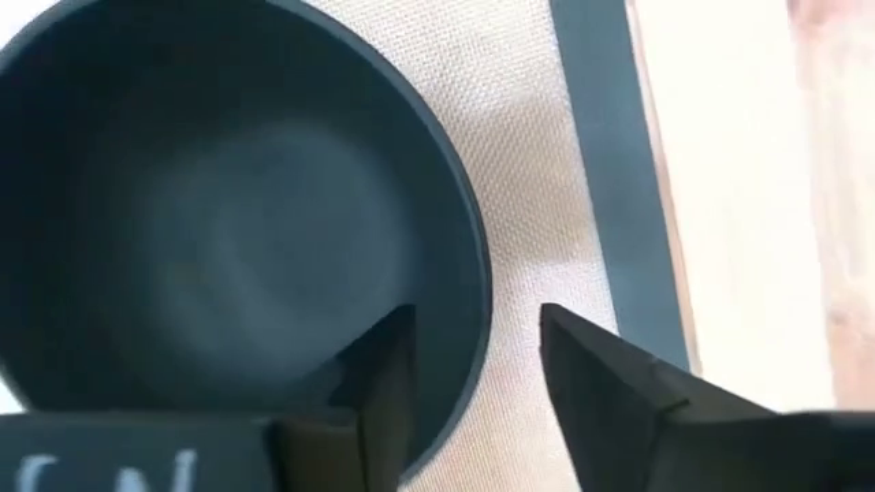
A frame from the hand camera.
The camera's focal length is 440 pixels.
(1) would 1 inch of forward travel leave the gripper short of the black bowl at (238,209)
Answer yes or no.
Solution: yes
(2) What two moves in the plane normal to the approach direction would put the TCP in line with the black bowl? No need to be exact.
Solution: Jog 3 inches left and 1 inch up.
